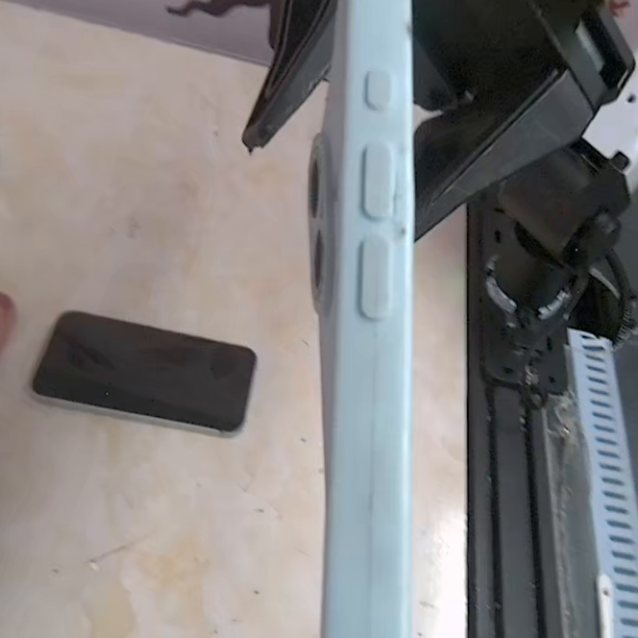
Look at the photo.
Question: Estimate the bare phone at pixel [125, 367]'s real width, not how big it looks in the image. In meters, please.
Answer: 0.068 meters

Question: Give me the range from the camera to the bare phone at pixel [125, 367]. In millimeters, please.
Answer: 462 millimeters

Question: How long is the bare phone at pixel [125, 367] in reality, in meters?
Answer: 0.146 meters

